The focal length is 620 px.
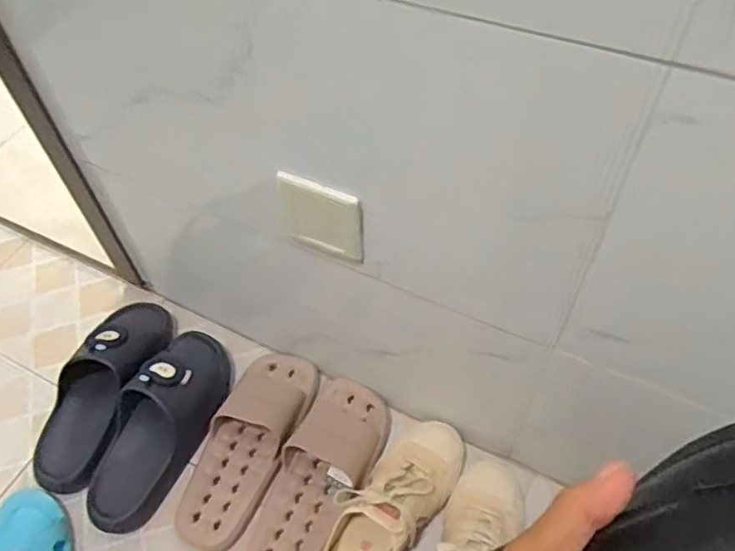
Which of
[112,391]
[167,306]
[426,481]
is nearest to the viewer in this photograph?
[426,481]

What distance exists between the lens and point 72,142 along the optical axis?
0.725 metres

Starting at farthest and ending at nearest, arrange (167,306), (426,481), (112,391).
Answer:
(167,306)
(112,391)
(426,481)

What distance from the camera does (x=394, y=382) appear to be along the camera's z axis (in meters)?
0.816

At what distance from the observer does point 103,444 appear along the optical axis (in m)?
0.804

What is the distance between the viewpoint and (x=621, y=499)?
0.784 feet

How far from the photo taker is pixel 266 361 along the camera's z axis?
0.892 metres

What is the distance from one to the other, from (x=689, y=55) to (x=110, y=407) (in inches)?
30.19

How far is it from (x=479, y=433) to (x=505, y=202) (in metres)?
0.363

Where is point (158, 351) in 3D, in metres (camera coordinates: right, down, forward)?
(-0.293, 0.106, 0.852)

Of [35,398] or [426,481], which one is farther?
[35,398]

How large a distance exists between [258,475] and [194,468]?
0.088m

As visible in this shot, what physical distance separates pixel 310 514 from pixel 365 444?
0.114m

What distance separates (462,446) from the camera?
79.5cm

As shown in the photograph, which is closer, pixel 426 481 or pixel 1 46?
pixel 1 46

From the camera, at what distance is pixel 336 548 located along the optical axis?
0.731 meters

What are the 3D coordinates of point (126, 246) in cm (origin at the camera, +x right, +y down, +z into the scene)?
(-35.8, -4.2, 90.4)

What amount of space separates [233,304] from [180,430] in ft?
0.893

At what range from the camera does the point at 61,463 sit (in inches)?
31.90

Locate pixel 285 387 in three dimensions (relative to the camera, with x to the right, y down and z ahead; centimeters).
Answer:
(-11.6, 15.8, 86.4)

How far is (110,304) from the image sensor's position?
99.0cm

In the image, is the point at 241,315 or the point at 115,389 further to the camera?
the point at 241,315

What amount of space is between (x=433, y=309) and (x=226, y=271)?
379 mm
